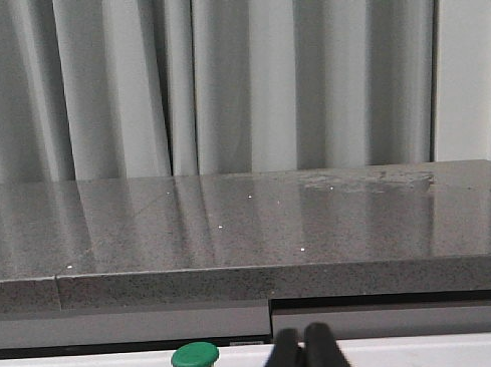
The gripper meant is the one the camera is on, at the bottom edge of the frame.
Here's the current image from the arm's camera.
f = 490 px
Input: Distance the end effector must still advance to come level with the green button?
Output: Approx. 24.2 cm
Input: How far left/right must the TCP travel to sit in line with the green button?
Output: 8.8 cm left
